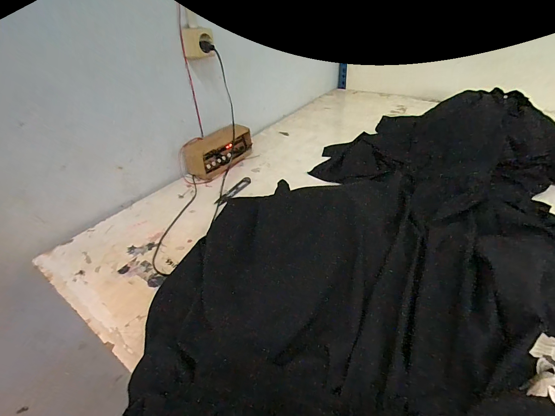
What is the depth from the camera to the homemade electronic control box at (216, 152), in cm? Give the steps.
Edge pixels: (184, 166), (251, 138)
True size across the line of sight ≈ 19.4 cm
Size in the image = sqrt((251 - 184)^2 + (166 - 138)^2) = 73 px
Focal length ≈ 290 px
Depth = focal length * true size / size in the image = 290 * 19.4 / 73 = 77.1 cm
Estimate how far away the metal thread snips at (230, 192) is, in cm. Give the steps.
Edge pixels: (216, 204), (250, 178)
True size across the line of sight ≈ 10.0 cm
Size in the image = sqrt((250 - 216)^2 + (204 - 178)^2) = 43 px
Depth = focal length * true size / size in the image = 290 * 10.0 / 43 = 67.4 cm
